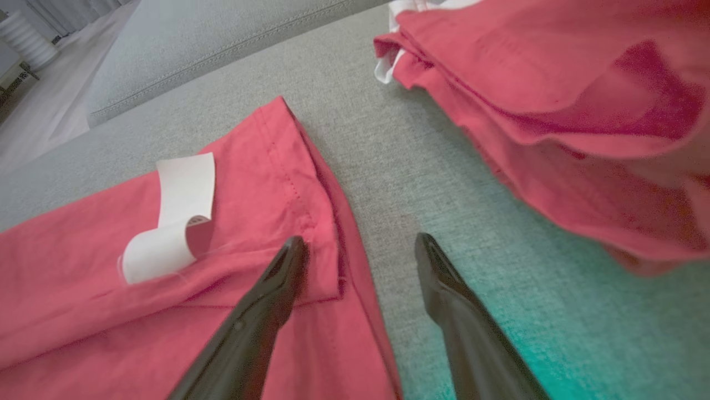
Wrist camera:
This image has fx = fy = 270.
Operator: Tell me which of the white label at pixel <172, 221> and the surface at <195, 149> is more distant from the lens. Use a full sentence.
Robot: From the camera's viewpoint, the farther of the white label at pixel <172, 221> and the surface at <195, 149> is the surface at <195, 149>.
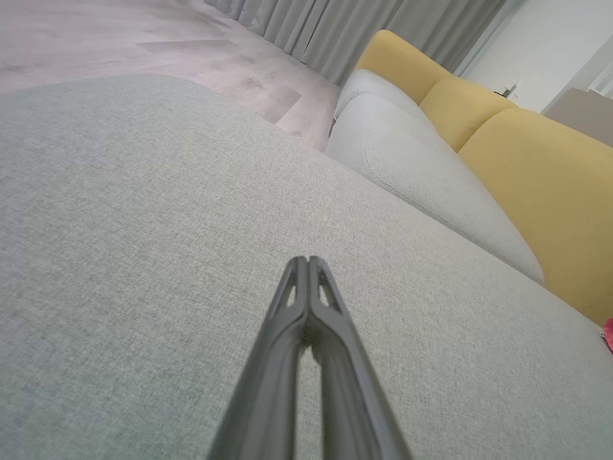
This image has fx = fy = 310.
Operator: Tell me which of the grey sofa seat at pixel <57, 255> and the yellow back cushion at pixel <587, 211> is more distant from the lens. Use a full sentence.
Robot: From the camera's viewpoint, the farther of the grey sofa seat at pixel <57, 255> and the yellow back cushion at pixel <587, 211> is the yellow back cushion.
